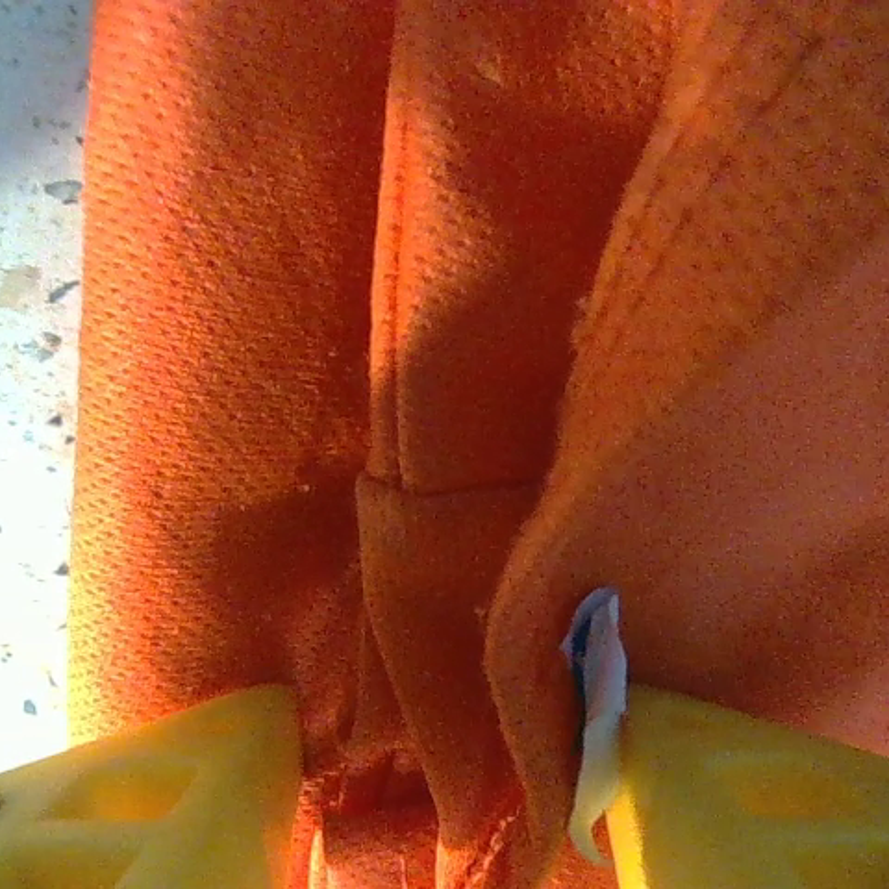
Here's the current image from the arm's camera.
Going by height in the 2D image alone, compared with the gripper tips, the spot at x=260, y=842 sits lower.
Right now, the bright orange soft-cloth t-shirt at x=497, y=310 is 53 mm from the gripper tips.
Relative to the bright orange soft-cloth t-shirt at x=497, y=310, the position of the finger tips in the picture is lower.
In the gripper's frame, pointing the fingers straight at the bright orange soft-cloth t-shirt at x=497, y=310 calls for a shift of 4 mm right and 52 mm up.
